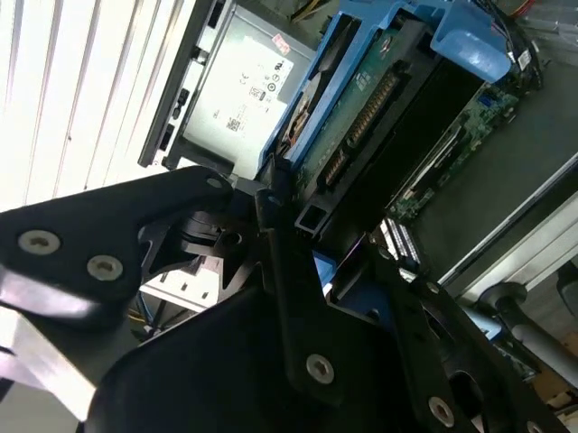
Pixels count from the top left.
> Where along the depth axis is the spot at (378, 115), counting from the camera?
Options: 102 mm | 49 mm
102 mm
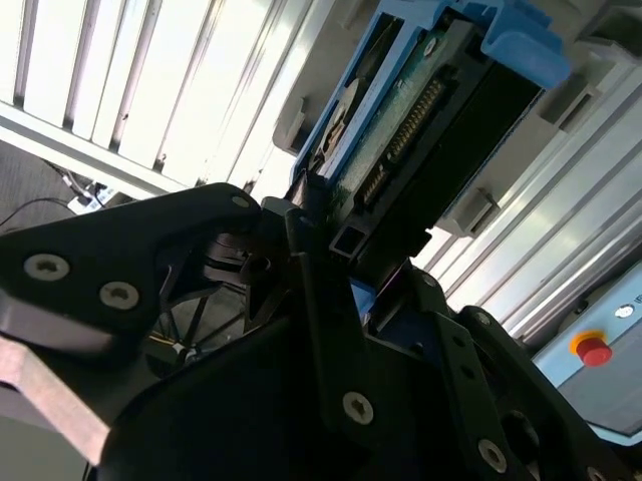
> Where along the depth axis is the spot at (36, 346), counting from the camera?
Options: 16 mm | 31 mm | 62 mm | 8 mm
62 mm
